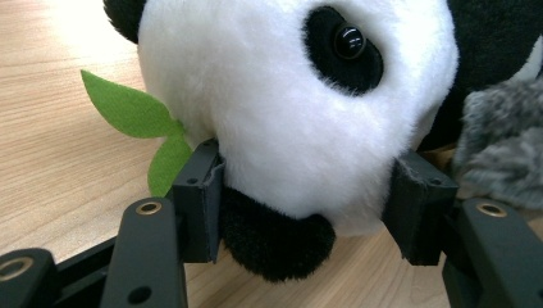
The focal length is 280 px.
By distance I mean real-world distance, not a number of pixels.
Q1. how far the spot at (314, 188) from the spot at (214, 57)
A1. approximately 0.053 metres

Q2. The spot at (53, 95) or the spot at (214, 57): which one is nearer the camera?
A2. the spot at (214, 57)

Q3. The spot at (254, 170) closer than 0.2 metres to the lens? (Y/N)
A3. Y

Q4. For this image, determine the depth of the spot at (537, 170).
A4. approximately 0.088 metres

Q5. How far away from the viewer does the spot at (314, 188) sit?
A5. approximately 0.091 metres

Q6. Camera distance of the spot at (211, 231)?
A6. approximately 0.077 metres

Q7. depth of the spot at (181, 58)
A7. approximately 0.095 metres

